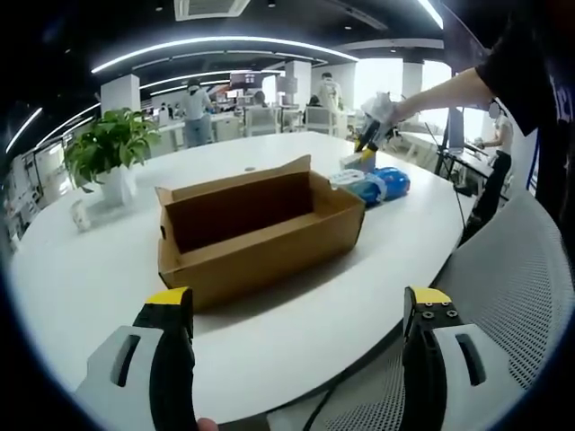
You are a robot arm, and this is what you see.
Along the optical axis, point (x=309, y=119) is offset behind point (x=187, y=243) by 262.6 cm.
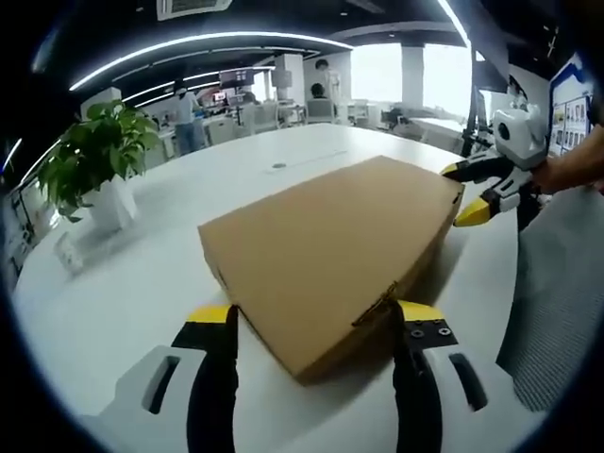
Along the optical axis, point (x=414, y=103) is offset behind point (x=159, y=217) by 349.1 cm.
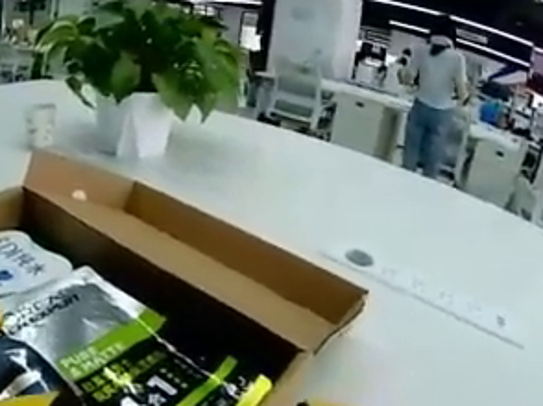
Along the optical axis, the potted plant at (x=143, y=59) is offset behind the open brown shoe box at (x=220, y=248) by 18.8 cm.
